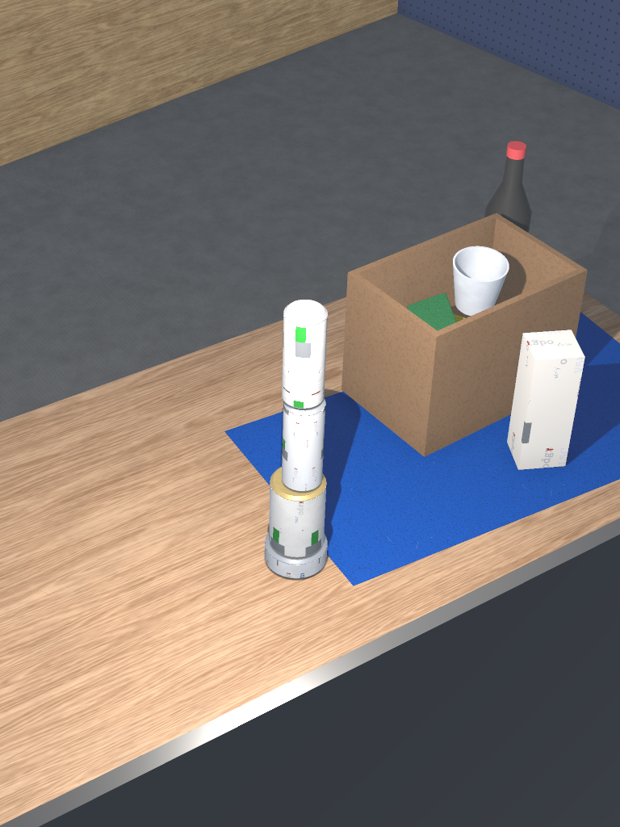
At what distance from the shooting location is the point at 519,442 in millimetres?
2180

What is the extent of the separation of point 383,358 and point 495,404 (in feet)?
0.63

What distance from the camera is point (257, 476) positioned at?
2170 millimetres

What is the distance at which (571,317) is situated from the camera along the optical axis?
226.6cm

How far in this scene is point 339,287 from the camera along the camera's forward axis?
4130 mm

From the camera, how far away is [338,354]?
94.88 inches

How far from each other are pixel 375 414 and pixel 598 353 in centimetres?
41.5

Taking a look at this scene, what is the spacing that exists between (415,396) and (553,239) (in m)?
2.31

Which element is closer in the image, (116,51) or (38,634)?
(38,634)

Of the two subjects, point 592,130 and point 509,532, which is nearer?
point 509,532

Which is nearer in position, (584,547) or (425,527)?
(584,547)

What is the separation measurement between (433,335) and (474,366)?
0.391ft

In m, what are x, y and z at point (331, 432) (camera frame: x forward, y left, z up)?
(2.253, -0.032, -0.029)

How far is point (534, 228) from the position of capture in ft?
14.46

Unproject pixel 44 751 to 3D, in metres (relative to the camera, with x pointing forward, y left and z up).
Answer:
(1.769, 0.316, -0.402)

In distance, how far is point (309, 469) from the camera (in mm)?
1900

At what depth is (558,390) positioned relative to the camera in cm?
211.2
